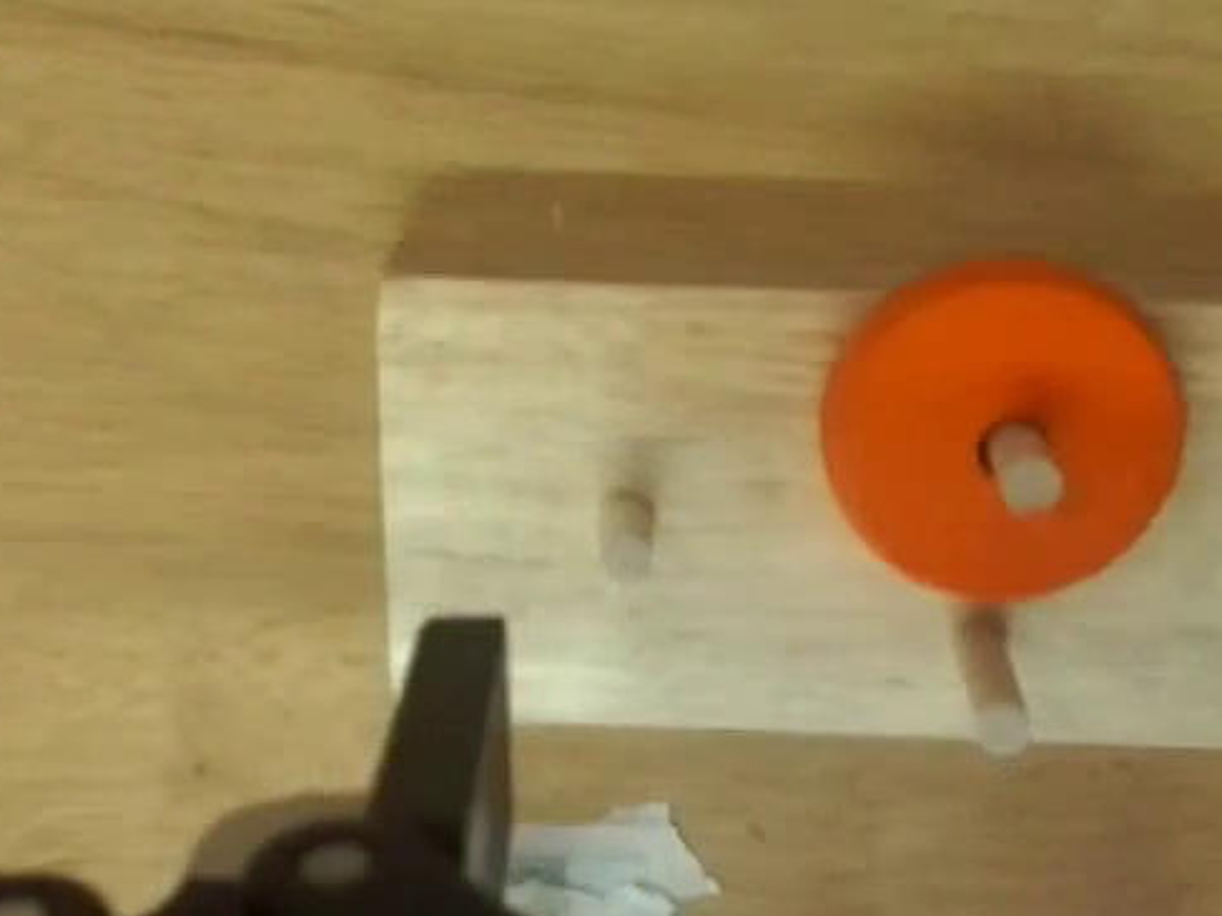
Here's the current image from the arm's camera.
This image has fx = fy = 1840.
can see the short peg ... yes
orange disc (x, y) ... [934, 422]
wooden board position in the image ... [771, 588]
